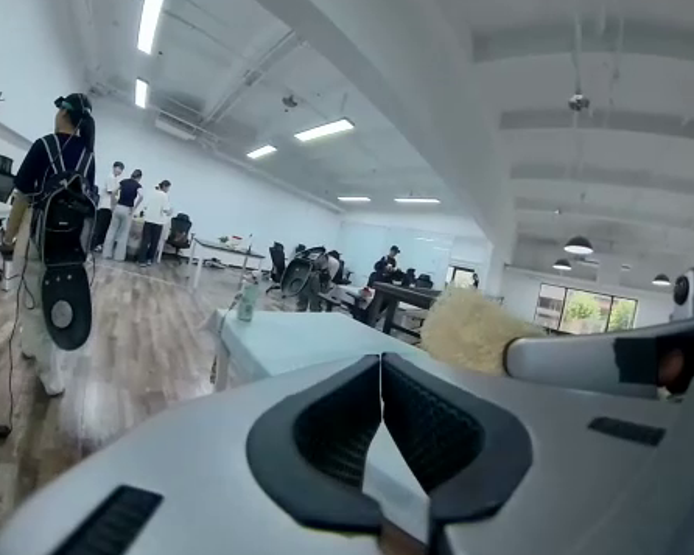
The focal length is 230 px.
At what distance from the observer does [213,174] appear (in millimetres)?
4777

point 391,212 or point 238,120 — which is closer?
point 238,120

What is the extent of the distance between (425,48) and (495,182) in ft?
8.586

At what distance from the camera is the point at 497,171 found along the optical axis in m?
2.994

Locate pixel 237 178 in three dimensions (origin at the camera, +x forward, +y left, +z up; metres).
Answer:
(5.092, 2.674, 2.289)

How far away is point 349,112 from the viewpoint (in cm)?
328.9

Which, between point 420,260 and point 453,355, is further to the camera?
point 420,260

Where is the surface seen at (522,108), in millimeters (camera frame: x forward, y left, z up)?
(2020, -2232, 2156)

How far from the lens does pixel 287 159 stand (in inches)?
215.31

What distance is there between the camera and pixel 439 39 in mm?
1186

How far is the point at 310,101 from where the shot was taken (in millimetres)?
3200

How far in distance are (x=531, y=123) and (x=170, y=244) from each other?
6.928m

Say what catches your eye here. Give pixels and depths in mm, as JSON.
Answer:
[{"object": "brush", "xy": [476, 328], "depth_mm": 134}]

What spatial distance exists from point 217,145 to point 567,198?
7612mm

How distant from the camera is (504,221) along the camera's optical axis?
4.077 m

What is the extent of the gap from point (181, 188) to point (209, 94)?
2157 millimetres

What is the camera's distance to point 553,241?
173.74 inches

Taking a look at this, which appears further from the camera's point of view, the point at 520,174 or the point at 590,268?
the point at 590,268
